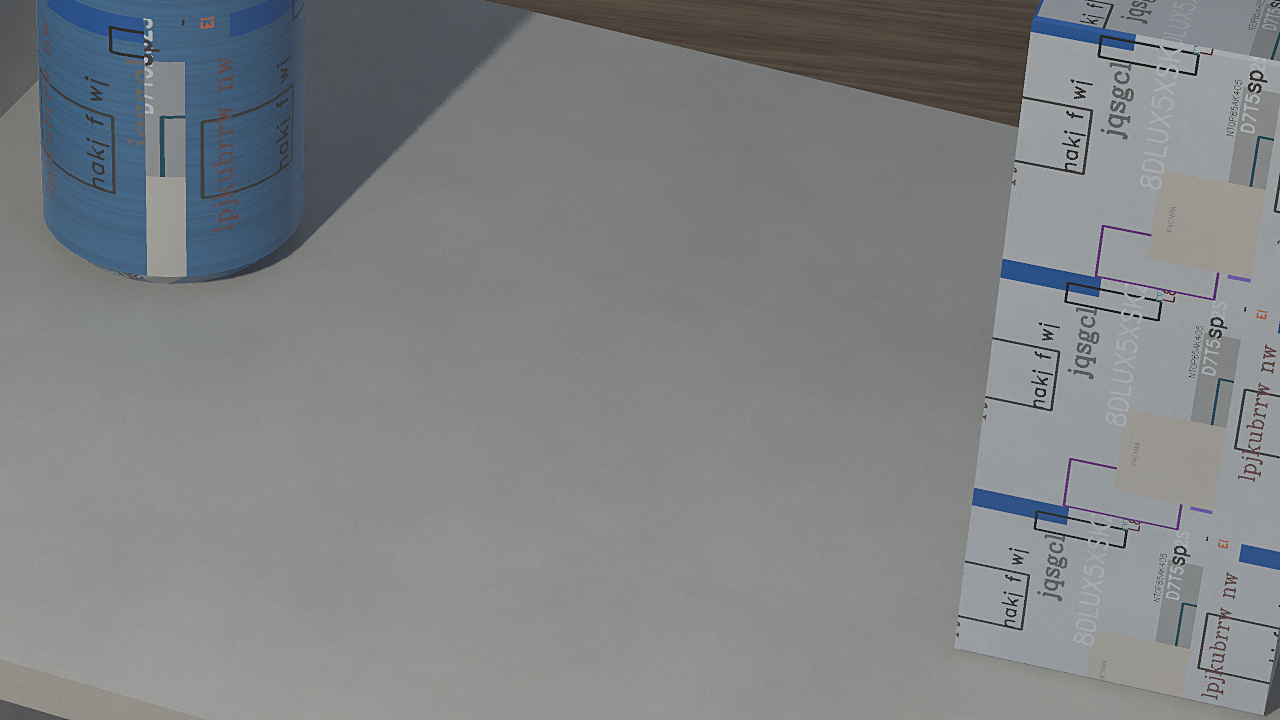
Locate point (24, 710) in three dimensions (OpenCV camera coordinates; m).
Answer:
(-0.178, 0.101, 1.221)

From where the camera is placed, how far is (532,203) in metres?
1.085

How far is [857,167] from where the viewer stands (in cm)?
110.8

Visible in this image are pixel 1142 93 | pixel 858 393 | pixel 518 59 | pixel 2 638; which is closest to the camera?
pixel 1142 93

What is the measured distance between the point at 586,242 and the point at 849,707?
0.191m

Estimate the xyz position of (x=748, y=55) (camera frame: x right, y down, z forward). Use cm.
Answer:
(8.3, -23.2, 321.8)

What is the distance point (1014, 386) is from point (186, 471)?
0.669ft

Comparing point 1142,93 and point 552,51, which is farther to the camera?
point 552,51

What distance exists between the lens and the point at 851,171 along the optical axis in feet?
3.629

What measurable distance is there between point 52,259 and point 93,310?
2.5cm

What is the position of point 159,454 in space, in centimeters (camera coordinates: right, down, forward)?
(-11.2, 2.2, 98.7)

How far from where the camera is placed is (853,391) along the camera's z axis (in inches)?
40.29

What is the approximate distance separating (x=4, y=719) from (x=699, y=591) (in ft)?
1.062

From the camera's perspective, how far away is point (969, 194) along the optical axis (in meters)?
1.100

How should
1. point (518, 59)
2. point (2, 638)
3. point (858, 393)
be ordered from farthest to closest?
1. point (518, 59)
2. point (858, 393)
3. point (2, 638)

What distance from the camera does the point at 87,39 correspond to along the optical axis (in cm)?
100.4

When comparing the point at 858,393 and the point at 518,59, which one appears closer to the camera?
the point at 858,393

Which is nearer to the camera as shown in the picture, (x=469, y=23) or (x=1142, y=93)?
(x=1142, y=93)

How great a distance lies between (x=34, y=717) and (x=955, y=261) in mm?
327

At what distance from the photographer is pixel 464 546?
3.163 feet

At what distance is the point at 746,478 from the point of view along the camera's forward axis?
0.992 metres

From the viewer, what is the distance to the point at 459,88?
1.130 meters

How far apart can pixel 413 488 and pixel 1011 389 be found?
6.17 inches
